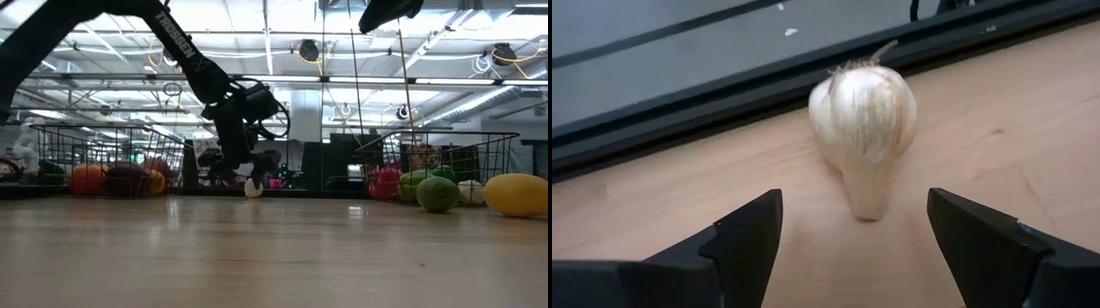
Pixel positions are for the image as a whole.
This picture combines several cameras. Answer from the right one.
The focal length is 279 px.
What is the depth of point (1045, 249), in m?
0.060
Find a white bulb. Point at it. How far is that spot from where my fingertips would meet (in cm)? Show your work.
Where the fingertips would meet: pixel (854, 205), depth ≈ 11.0 cm
White bulb: pixel (864, 120), depth ≈ 10.0 cm
Ahead = object depth − fingertip depth = 10.0 − 11.0 = -1.0 cm
Right of the fingertips ≈ 0.3 cm
Down from the fingertips ≈ -3.2 cm
Total distance = √(ahead² + right² + down²) = √((-1.0)² + 0.3² + (-3.2)²) = 3.4 cm
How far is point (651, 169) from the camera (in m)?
0.144
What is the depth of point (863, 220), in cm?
12.7
